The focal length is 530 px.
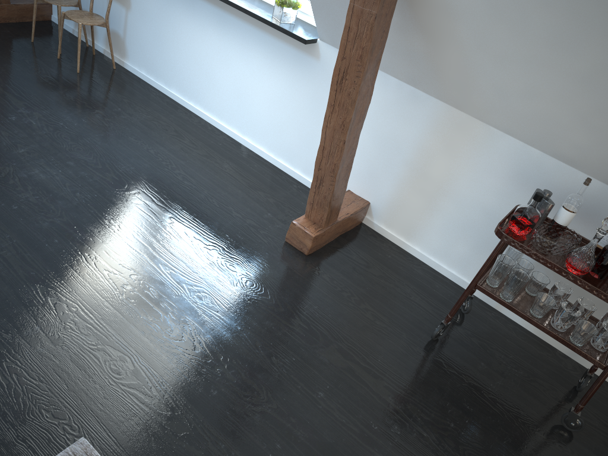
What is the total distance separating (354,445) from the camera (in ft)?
7.05

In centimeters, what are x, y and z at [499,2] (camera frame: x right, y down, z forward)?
(77, -89, 207)

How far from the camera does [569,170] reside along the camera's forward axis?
262cm

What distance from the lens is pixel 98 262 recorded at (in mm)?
2589

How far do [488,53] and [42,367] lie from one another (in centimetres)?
229

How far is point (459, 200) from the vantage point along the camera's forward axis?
304 cm

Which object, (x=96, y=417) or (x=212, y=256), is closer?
(x=96, y=417)

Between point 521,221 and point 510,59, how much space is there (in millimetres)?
715

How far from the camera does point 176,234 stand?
291cm

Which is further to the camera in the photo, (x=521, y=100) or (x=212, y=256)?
(x=212, y=256)

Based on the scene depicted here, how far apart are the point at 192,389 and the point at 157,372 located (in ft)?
0.53

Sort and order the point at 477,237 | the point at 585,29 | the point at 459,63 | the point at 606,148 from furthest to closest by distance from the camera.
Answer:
the point at 477,237
the point at 459,63
the point at 606,148
the point at 585,29

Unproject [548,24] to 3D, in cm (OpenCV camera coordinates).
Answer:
(93, -77, 200)

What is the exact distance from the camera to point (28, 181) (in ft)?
9.67

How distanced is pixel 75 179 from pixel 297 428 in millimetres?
1947

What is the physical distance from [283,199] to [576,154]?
173 centimetres

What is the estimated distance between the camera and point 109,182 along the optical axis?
3130 mm

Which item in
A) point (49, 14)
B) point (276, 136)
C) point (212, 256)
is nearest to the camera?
point (212, 256)

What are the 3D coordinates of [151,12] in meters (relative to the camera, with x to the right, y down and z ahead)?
(-1.18, -1.66, 4.05)

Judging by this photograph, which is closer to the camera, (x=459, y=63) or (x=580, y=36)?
(x=580, y=36)

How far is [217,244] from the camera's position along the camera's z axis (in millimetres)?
2934

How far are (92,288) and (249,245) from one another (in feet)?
2.91

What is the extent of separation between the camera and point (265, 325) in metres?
2.54
